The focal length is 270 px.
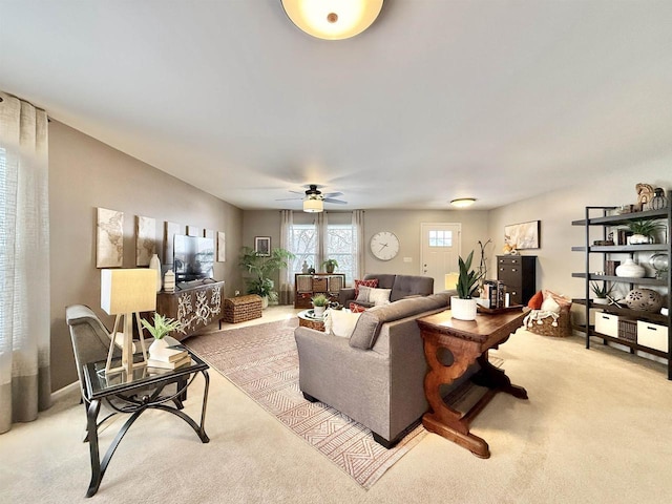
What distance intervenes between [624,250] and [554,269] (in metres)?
1.49

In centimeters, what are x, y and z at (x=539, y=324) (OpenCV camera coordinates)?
(322, 116, 430)

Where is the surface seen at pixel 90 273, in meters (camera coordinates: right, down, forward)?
(-2.44, 0.21, 2.71)

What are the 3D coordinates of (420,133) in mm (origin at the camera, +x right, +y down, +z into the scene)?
(789, -1103, 2535)

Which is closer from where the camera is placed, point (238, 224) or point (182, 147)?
point (182, 147)

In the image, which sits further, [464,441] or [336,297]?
[336,297]

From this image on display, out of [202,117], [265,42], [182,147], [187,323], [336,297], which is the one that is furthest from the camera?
[336,297]

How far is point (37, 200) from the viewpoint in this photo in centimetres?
211

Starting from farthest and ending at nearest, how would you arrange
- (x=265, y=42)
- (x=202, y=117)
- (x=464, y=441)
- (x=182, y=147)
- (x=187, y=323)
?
(x=187, y=323)
(x=182, y=147)
(x=202, y=117)
(x=464, y=441)
(x=265, y=42)

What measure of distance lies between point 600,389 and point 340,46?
3623 mm

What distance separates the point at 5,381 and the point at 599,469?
393cm

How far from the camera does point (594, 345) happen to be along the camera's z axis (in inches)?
149

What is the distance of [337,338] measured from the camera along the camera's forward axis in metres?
2.13

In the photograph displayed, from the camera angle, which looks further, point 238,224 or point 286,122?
point 238,224

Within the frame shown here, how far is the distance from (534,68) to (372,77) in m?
0.96

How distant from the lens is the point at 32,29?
137 centimetres

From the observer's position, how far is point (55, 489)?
1.46m

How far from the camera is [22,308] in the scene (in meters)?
2.03

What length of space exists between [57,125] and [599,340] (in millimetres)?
6910

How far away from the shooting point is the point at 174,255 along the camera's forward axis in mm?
3652

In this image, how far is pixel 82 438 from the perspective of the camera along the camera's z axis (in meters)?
1.87

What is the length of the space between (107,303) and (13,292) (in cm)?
104

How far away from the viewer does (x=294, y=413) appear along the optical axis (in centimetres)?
217
